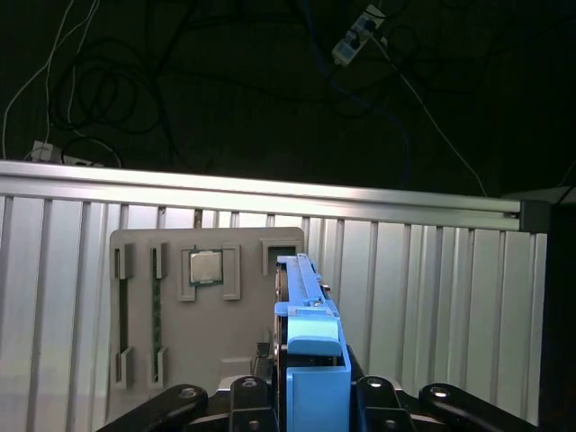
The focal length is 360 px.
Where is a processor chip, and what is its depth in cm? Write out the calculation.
Location: (205, 266)
Edges: (206, 250), (206, 283)
Size in pixels = 283 − 250 = 33 px
Actual size ≈ 3.5 cm
Distance = focal length × actual size ÷ size in pixels = 360 × 3.5 ÷ 33 = 38.2 cm
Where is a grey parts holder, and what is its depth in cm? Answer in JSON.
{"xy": [163, 315], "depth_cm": 37.7}
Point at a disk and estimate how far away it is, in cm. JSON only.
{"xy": [299, 282], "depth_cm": 17.3}
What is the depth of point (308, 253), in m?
0.405
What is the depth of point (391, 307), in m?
0.413
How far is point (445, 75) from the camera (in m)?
1.324
